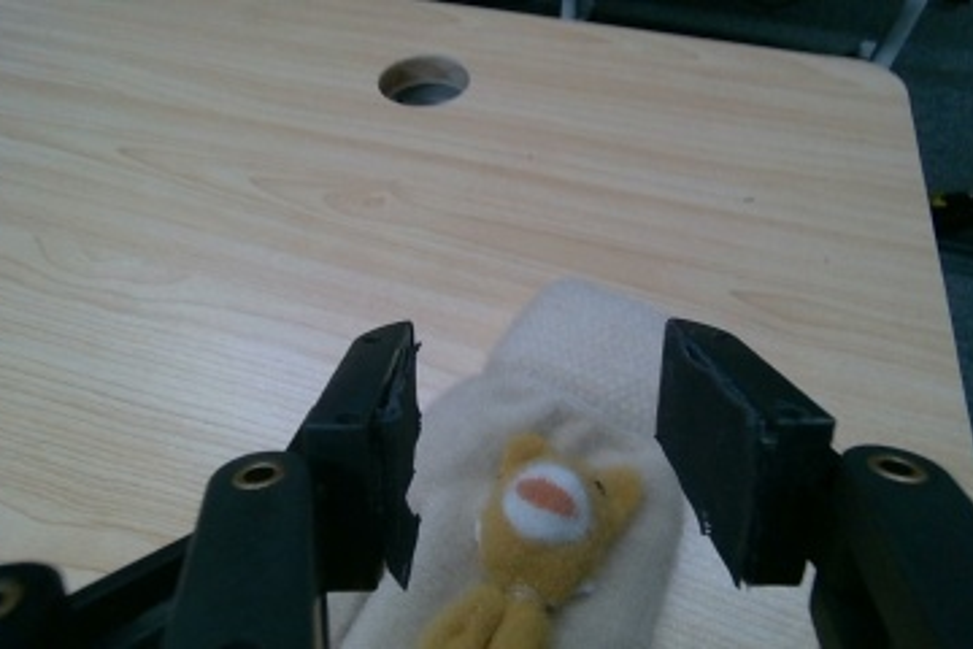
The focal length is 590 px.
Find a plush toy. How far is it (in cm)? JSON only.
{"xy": [563, 507], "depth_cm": 15.0}
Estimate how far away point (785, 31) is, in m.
1.482
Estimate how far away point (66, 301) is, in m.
0.234
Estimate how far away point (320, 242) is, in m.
0.252
